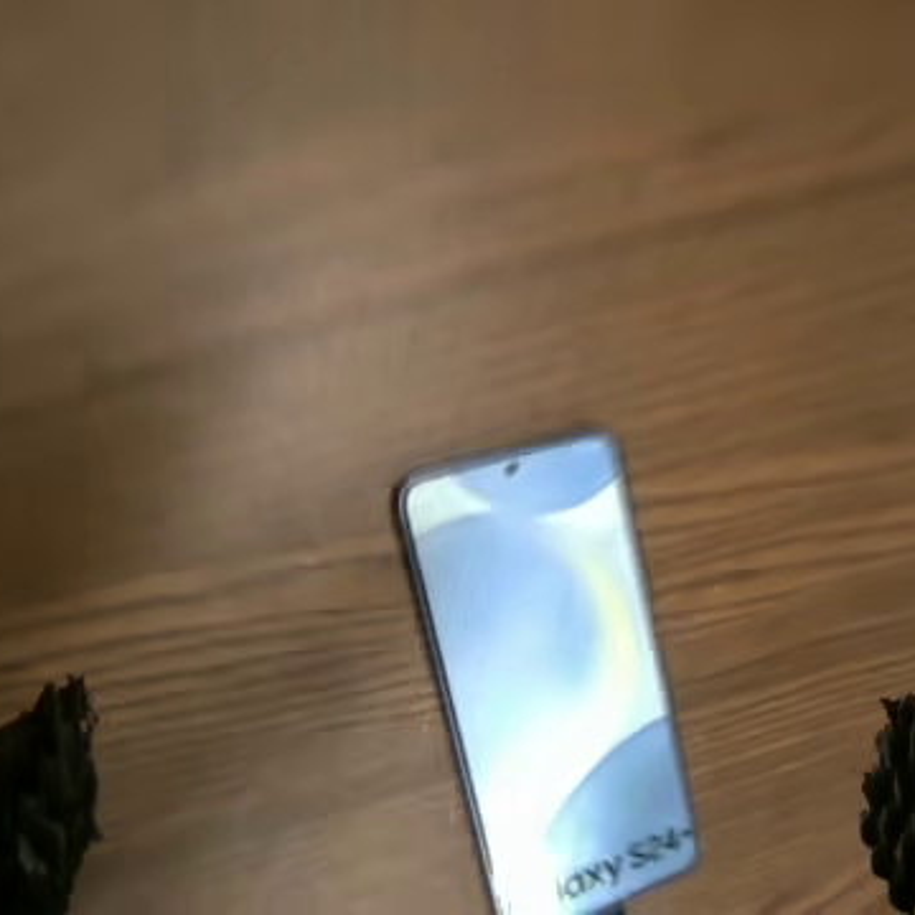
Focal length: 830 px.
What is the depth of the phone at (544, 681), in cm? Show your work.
Physical size ≈ 7.5 cm
Edge pixels: (446, 703), (660, 656)
Size in pixels = sqrt((660 - 446)^2 + (703 - 656)^2) = 219 px
Depth = focal length * physical size / size in pixels = 830 * 7.5 / 219 = 28.4 cm
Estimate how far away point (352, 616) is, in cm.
25.2
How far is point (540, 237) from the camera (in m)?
0.27
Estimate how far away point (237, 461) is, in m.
0.24
